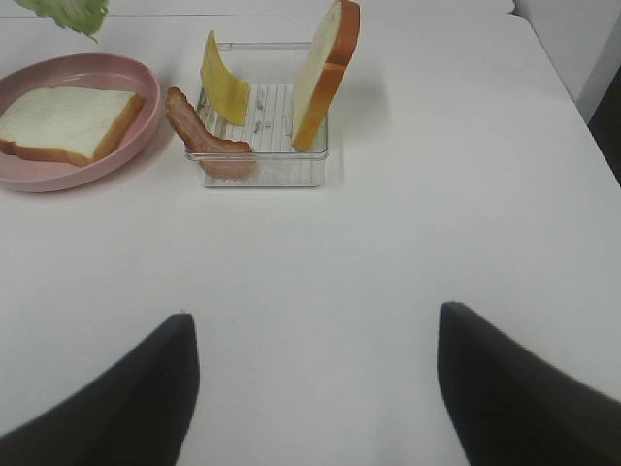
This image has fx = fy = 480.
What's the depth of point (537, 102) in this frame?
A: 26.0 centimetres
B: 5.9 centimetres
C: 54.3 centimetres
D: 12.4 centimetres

C

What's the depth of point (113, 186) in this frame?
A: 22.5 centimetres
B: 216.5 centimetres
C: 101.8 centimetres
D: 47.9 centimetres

D

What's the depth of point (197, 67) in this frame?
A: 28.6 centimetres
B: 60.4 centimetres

B

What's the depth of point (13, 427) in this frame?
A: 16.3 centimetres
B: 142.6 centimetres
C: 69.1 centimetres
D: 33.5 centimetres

D

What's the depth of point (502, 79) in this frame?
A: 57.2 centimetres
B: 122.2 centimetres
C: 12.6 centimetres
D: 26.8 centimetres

A

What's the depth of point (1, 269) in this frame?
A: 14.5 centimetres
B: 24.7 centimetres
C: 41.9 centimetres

C

